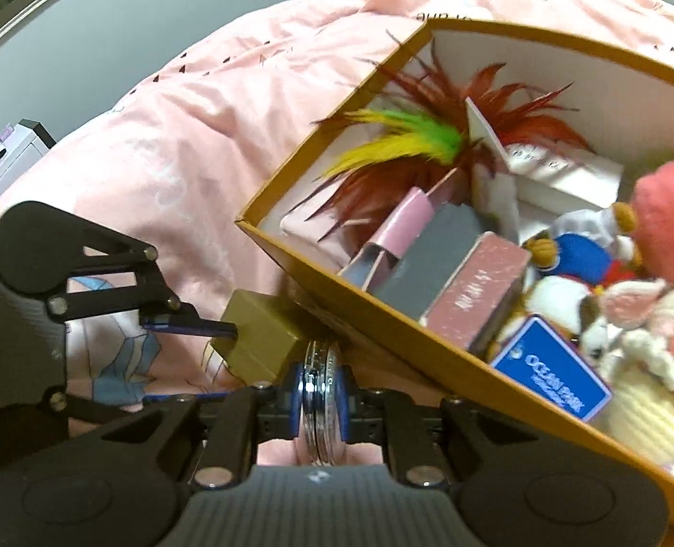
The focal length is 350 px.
In this image, the depth of the pink tube at (403, 220) is roughly 18.8 centimeters.
The estimated depth of the feather toy at (403, 141) from the camera is 19.3 centimeters.
The distance between the lens and the blue card at (553, 367) is 13.7 centimeters.
Pixel (185, 139) has a depth from the camera of 21.6 centimeters.
The camera sees the gold box at (255, 343) at a depth of 20.4 centimeters.
Comparing pixel (316, 179) with pixel (274, 32), the object at greater depth is pixel (274, 32).
